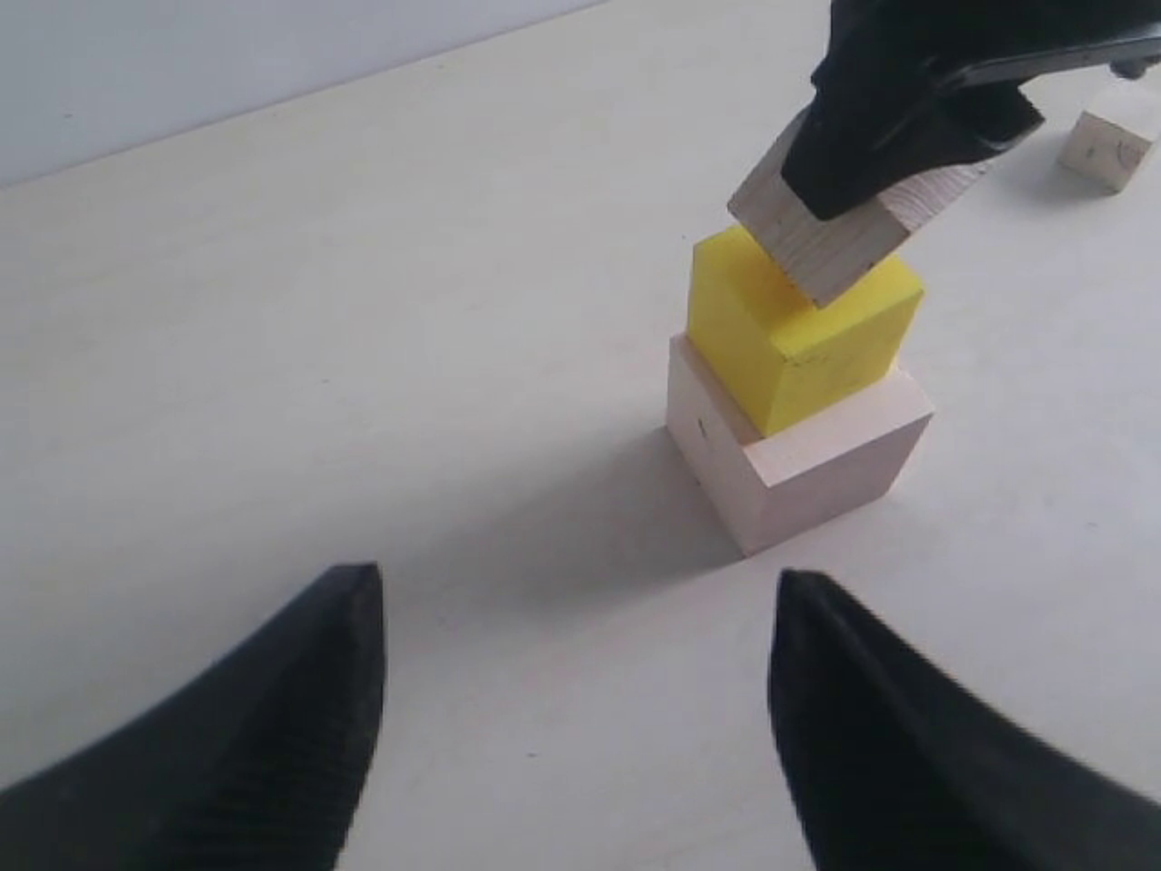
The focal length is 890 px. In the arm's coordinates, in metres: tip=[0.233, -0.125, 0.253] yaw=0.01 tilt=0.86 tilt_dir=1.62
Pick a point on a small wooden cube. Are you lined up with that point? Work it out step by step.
Small wooden cube: at (775, 489)
Spot straight below the gripper: (615, 802)
Offset right in the picture: about 0.066 m
Offset up in the picture: about 0.108 m
Picture right, in the arm's axes = (cos(yaw), sin(yaw)) = (cos(0.01), sin(0.01)) = (1.000, 0.010)
Picture up, in the arm's axes = (-sin(yaw), cos(yaw)) = (-0.010, 1.000)
Move = offset right * picture right + offset up * picture up = 0.066 * (1.000, 0.010) + 0.108 * (-0.010, 1.000) = (0.065, 0.109) m
Goal = tip + move = (0.233, -0.125) + (0.065, 0.109) = (0.298, -0.016) m
Length of the move = sqrt(0.065^2 + 0.109^2) = 0.127 m
Lined up (within 0.02 m)? 0.127 >= 0.02, so no
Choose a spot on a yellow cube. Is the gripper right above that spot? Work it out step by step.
Yellow cube: at (788, 358)
Spot straight below the gripper: (615, 802)
Offset right in the picture: about 0.064 m
Offset up in the picture: about 0.130 m
Picture right, in the arm's axes = (cos(yaw), sin(yaw)) = (cos(0.01), sin(0.01)) = (1.000, 0.010)
Picture up, in the arm's axes = (-sin(yaw), cos(yaw)) = (-0.010, 1.000)
Move = offset right * picture right + offset up * picture up = 0.064 * (1.000, 0.010) + 0.130 * (-0.010, 1.000) = (0.063, 0.131) m
Goal = tip + move = (0.233, -0.125) + (0.063, 0.131) = (0.296, 0.006) m
Length of the move = sqrt(0.063^2 + 0.131^2) = 0.145 m
Lined up (within 0.02 m)? 0.145 >= 0.02, so no
